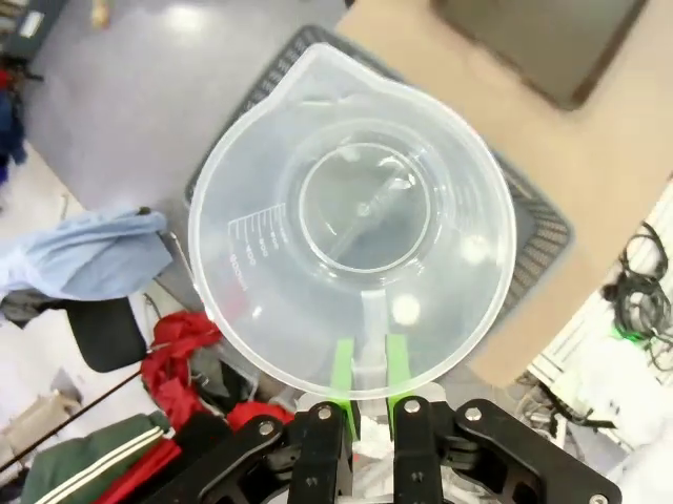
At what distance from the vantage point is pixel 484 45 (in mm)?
495

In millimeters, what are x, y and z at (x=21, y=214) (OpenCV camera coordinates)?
(-2129, -290, 1904)

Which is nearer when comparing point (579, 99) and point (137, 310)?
point (579, 99)

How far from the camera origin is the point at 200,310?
170.8cm

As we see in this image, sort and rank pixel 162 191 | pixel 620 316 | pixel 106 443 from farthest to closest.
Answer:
pixel 162 191 → pixel 106 443 → pixel 620 316

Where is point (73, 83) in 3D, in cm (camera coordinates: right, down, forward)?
(-153.9, -100.8, 165.0)

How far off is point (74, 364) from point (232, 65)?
2.062m

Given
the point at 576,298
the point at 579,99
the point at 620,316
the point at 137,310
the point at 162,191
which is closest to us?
the point at 579,99

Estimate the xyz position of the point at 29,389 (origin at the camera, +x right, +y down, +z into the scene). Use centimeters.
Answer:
(-249.9, 105.8, 220.9)

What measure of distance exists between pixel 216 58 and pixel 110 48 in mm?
723

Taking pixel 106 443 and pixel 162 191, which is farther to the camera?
pixel 162 191

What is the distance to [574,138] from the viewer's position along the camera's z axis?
19.69 inches

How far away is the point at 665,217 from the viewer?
598 mm

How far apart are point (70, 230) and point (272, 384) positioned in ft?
3.480

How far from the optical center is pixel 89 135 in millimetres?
1681

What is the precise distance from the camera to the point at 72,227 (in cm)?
110.6

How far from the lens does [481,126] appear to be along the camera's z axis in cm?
52.8

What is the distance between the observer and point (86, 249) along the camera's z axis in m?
1.132

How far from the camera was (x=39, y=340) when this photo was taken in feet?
6.720

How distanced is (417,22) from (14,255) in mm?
1378

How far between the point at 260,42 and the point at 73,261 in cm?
114.9

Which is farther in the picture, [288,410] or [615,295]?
[288,410]

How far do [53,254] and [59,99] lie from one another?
1354 mm
